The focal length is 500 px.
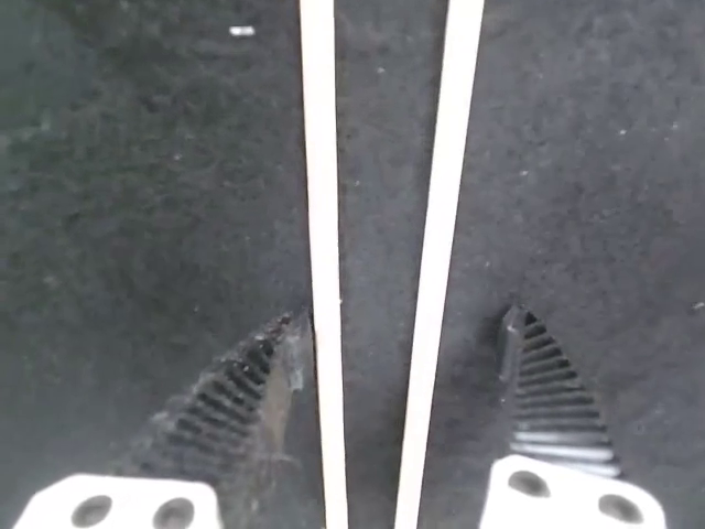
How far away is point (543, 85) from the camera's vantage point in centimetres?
9.9

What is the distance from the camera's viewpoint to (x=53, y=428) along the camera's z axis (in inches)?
4.97

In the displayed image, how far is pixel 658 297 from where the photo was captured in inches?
4.66

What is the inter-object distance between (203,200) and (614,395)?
11.2 centimetres

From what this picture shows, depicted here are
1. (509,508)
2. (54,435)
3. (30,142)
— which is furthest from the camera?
(54,435)

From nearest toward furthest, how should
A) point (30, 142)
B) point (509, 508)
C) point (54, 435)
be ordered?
point (509, 508), point (30, 142), point (54, 435)

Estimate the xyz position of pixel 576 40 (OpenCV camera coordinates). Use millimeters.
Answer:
(44, -41, 96)

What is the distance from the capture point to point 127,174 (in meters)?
0.104

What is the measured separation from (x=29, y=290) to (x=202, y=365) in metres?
0.042

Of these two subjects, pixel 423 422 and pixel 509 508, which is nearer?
pixel 509 508

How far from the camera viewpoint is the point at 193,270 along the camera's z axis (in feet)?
0.367

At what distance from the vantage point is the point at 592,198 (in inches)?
4.27

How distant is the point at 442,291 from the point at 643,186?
48 millimetres

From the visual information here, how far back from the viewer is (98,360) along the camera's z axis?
0.392 ft

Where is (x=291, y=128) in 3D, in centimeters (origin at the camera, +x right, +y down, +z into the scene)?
(-1.1, -2.6, 10.1)

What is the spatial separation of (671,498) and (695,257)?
76mm

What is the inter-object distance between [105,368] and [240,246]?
46 mm

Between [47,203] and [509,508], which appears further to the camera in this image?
[47,203]

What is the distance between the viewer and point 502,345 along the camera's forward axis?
0.109m

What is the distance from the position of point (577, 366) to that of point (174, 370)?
0.099m

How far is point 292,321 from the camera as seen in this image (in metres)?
0.115

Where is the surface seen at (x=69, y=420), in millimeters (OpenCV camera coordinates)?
(-69, 41, 126)
